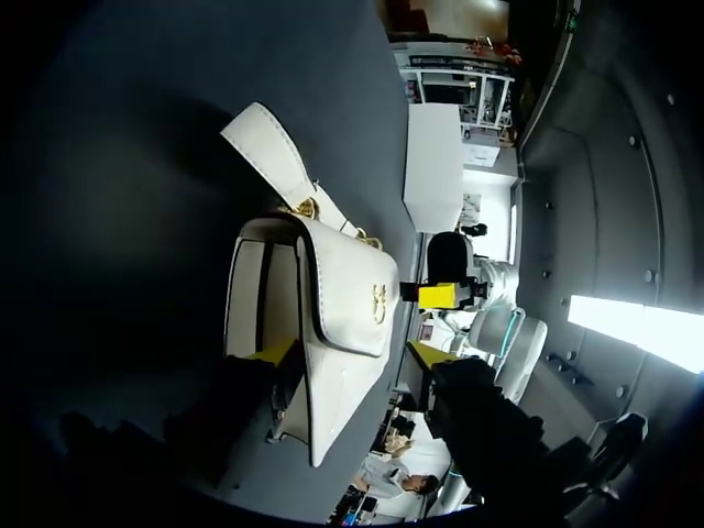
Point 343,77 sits 197 millimeters from the camera.
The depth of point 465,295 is 270 millimeters.
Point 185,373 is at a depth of 88 millimeters.
